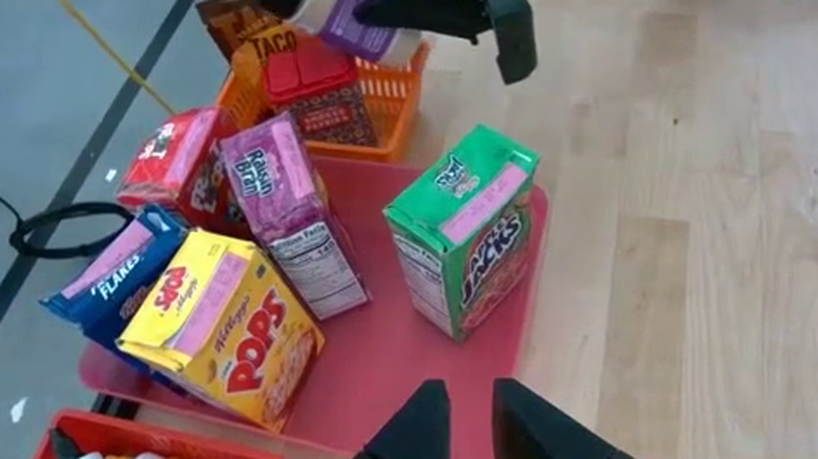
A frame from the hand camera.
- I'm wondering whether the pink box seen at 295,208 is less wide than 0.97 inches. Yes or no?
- no
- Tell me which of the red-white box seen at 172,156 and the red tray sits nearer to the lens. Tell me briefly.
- The red-white box, it seems.
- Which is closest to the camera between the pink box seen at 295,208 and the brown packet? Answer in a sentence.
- That's the pink box.
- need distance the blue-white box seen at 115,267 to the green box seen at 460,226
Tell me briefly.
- 6.9 inches or so.
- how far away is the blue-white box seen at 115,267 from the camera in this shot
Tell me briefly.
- 11.1 inches or so.
